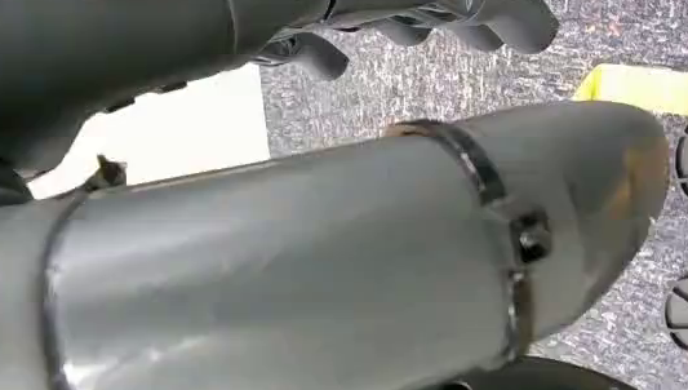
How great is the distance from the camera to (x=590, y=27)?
0.540 meters

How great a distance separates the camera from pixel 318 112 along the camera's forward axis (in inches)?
36.25

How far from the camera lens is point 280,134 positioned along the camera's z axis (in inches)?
40.10

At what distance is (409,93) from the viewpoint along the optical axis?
0.753 metres

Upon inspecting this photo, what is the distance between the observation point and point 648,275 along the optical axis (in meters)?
0.578

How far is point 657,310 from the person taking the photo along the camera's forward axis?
1.910 feet

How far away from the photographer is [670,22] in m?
0.481

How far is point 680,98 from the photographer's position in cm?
49.3
